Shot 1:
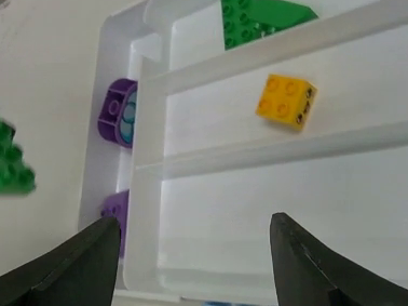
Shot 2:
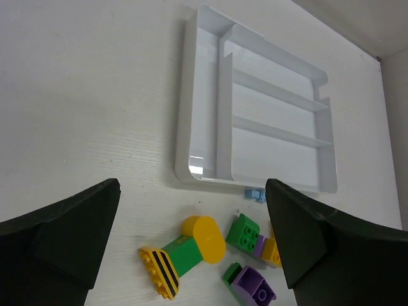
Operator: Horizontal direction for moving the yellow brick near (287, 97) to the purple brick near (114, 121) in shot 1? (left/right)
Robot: left
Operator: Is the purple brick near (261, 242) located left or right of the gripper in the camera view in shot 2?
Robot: right
